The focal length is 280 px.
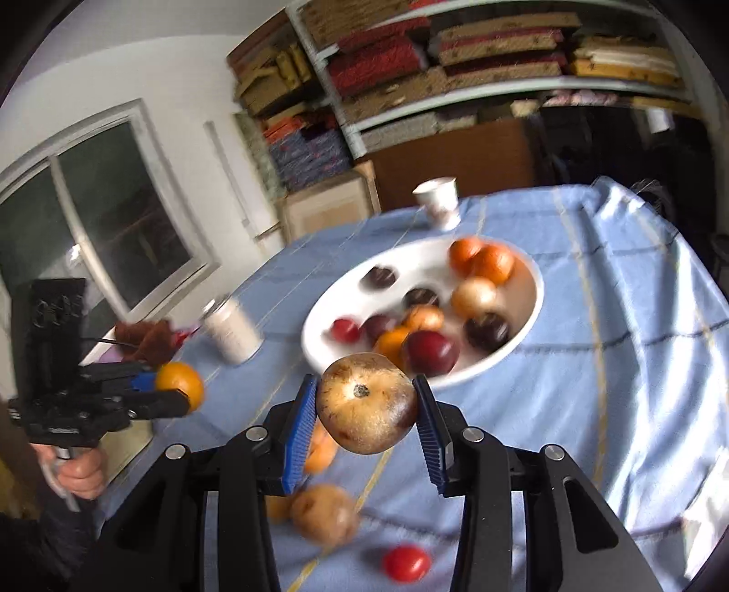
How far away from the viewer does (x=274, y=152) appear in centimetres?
154.9

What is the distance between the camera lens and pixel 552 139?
0.773 metres

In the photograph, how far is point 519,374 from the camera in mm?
203

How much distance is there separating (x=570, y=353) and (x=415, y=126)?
4.329ft

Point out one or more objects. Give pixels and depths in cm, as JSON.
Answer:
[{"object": "round brown fruit", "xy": [367, 402], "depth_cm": 10.5}, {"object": "plate", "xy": [531, 318], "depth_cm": 19.9}]

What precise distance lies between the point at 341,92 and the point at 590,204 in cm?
120.2

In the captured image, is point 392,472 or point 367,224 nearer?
point 392,472

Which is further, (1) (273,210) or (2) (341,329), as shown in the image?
(1) (273,210)

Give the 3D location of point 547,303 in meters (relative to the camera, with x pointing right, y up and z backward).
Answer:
(0.189, 0.008, -0.249)

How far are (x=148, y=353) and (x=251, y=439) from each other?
2.773 feet

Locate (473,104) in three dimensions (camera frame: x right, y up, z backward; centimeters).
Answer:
(50.9, 98.6, -100.2)

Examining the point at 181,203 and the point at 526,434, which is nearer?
the point at 526,434

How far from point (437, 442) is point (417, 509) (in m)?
0.114

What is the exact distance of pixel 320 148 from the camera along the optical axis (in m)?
1.428

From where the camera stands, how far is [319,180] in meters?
1.541

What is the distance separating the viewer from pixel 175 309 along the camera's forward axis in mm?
1181

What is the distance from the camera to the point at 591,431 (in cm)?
13.3

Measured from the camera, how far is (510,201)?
480 millimetres
